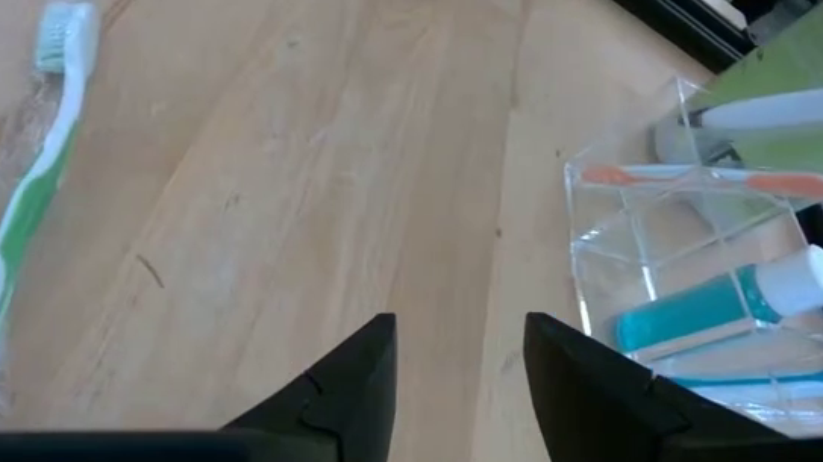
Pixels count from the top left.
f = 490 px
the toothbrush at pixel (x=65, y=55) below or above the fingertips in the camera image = above
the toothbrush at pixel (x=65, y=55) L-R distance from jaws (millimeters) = 131 left
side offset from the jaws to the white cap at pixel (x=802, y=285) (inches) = 5 right
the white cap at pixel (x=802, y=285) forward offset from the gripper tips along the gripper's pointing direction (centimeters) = 7
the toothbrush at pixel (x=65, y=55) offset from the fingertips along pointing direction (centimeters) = 8
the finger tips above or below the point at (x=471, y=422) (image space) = above
